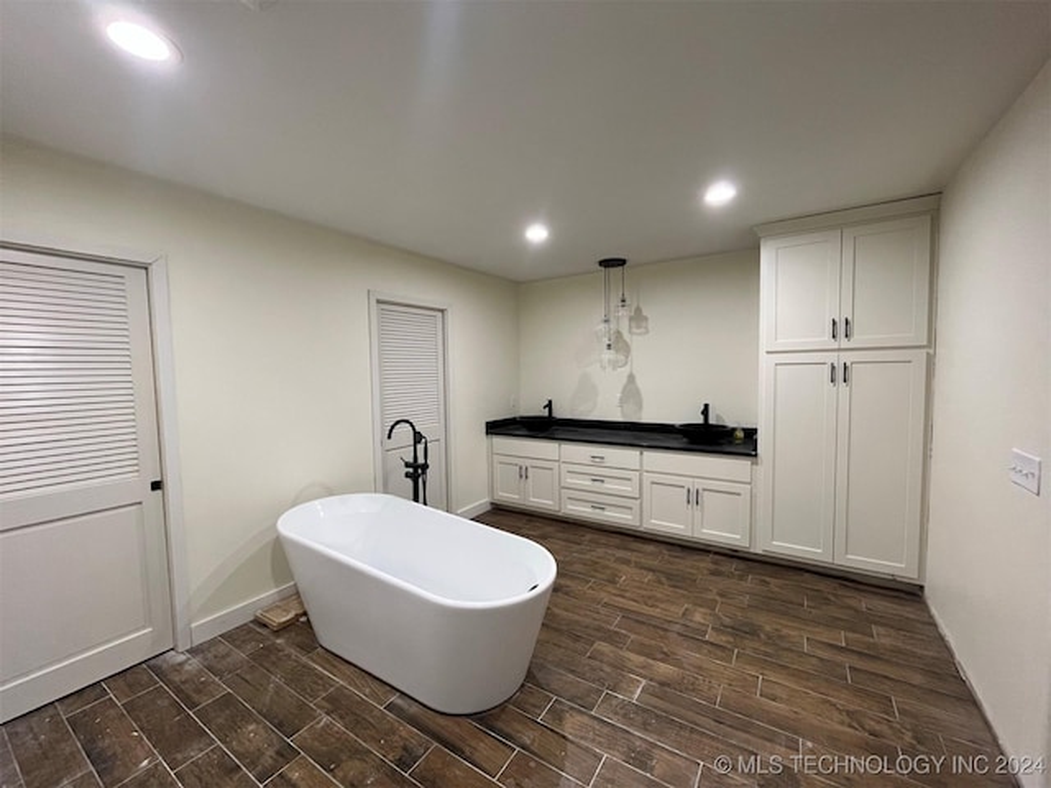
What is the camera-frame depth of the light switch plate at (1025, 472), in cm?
144.3
